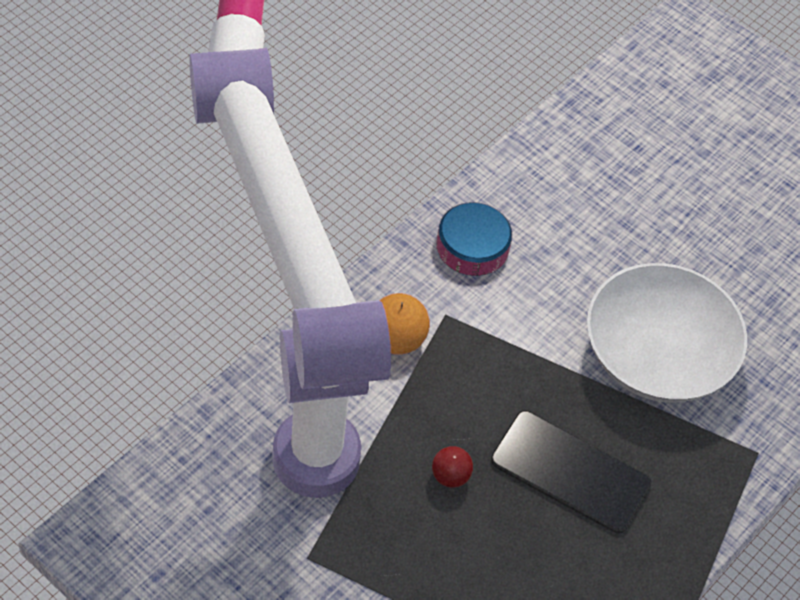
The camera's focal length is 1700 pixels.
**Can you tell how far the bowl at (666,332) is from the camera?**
191 centimeters

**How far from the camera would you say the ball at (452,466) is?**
175 centimeters

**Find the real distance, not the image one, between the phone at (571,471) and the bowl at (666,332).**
22 centimeters

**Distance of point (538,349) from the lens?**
189 centimeters

